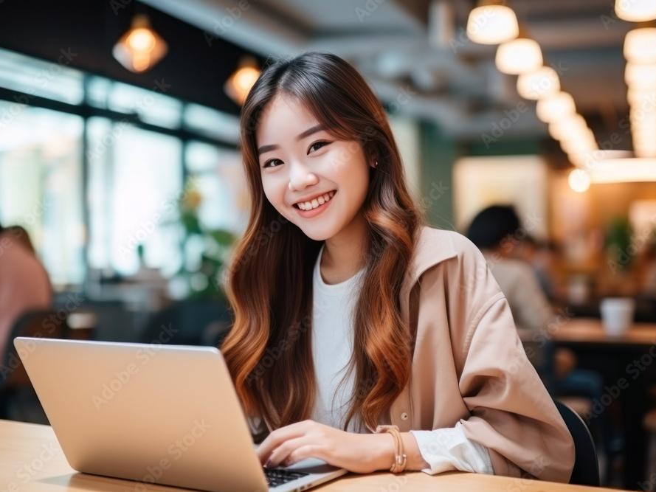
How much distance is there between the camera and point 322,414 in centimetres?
144

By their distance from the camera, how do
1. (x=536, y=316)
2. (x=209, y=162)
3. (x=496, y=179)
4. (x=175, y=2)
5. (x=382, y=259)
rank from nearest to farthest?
(x=382, y=259)
(x=536, y=316)
(x=175, y=2)
(x=209, y=162)
(x=496, y=179)

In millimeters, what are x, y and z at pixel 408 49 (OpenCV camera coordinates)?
(742, -1818, 6831)

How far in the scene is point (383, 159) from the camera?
144cm

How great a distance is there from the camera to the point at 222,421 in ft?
3.20

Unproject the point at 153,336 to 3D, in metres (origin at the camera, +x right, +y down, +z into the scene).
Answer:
(-1.08, 0.56, 4.57)

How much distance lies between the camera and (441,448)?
1.17 metres

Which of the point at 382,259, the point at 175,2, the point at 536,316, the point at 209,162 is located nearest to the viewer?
the point at 382,259

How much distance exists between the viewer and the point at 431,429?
1315mm

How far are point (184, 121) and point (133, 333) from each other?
2.53m

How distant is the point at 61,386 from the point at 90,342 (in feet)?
0.42

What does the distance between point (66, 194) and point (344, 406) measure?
13.6 ft

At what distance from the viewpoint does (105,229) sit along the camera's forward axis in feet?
17.7

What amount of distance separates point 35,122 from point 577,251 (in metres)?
8.70

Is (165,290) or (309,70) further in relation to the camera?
(165,290)

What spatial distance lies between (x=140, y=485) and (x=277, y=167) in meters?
0.60

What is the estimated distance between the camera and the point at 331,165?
135 cm

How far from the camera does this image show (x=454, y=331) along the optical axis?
1.29 meters

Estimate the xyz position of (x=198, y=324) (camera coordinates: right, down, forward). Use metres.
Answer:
(-0.86, 0.52, 4.90)

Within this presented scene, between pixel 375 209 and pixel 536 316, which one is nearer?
pixel 375 209

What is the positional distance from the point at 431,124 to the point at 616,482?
25.1ft

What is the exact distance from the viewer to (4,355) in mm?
3559

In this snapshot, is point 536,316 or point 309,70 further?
point 536,316
